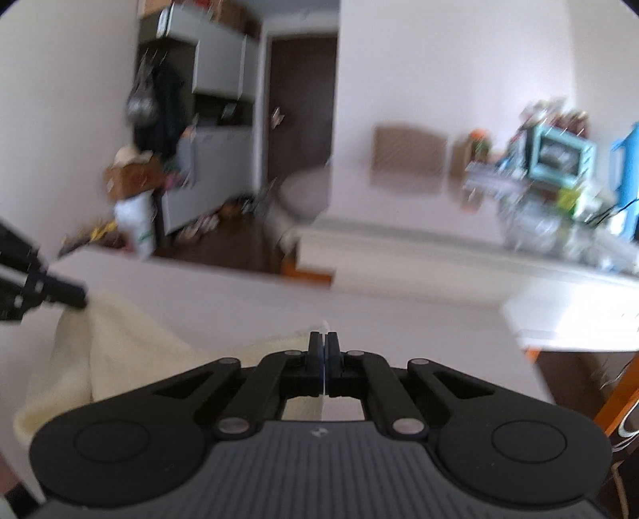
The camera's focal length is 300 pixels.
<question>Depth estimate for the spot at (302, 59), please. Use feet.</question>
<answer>It's roughly 9.1 feet from the lens.</answer>
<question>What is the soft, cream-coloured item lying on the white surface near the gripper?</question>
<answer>A cloth</answer>
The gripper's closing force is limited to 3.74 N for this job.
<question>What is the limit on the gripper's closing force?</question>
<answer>The gripper's closing force is limited to 3.74 N.</answer>
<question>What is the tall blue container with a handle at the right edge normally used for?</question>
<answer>Holding and pouring liquids</answer>
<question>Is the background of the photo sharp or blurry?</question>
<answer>Blurry</answer>
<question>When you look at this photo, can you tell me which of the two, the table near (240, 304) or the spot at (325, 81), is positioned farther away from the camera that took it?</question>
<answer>The spot at (325, 81) sits farther back.</answer>
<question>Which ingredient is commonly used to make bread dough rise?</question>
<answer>Yeast</answer>
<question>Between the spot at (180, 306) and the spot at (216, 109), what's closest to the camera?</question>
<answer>The spot at (180, 306) is the nearer one.</answer>
